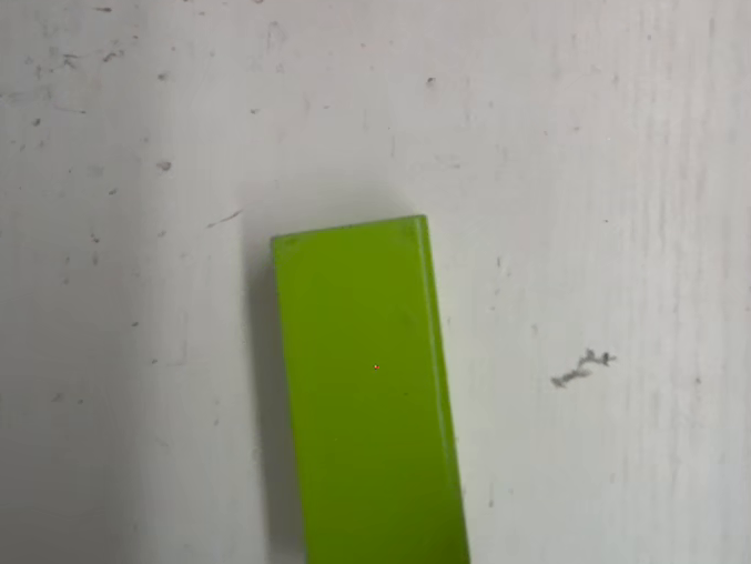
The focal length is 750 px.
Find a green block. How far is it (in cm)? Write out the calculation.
Pixel: (355, 278)
Edge pixels: (291, 413), (447, 394)
Size in the image = √((447 - 291)² + (413 - 394)²) = 157 px
Actual size ≈ 2.9 cm
Depth = focal length · actual size / size in the image = 750 · 2.9 / 157 = 13.9 cm
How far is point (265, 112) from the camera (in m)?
0.171
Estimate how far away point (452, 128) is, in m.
0.169
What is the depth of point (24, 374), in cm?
16.9
